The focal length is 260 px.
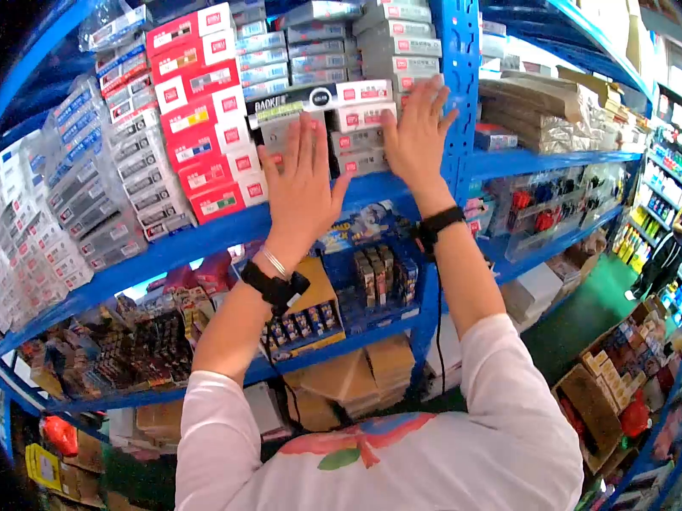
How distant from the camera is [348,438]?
279 millimetres

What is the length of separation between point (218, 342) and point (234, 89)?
0.318 m

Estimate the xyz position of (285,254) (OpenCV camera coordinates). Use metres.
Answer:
(-0.072, -0.001, 0.337)

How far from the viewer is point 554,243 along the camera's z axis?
0.872 metres

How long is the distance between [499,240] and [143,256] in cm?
105.8

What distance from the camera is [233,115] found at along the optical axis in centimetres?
28.1

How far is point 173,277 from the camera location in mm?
608

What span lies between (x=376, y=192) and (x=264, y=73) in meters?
0.441

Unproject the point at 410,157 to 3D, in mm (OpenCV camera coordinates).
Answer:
(92, -133, 330)

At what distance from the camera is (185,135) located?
27.1 centimetres

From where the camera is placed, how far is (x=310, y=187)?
12.59 inches

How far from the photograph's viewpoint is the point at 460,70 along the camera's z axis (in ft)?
1.008

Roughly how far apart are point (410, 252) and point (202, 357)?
0.545 metres

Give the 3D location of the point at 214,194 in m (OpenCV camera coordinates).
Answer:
(-0.175, -0.084, 0.327)

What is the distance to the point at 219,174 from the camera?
1.043 ft

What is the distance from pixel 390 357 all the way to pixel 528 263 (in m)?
0.652

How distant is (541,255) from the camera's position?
86.3 centimetres
